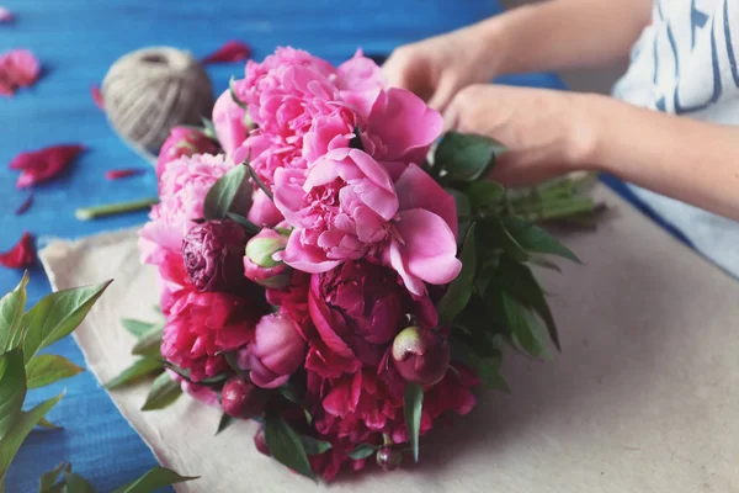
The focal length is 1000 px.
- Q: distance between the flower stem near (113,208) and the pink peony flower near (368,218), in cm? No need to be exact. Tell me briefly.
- Roughly 40 cm in a straight line.
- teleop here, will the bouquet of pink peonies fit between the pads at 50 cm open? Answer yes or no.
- Yes
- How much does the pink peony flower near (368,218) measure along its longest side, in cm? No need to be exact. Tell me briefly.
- I'd say 11 cm.
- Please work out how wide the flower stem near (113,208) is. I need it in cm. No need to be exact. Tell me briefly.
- Around 1 cm across.
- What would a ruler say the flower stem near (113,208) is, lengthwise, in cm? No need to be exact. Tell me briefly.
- 8 cm end to end.
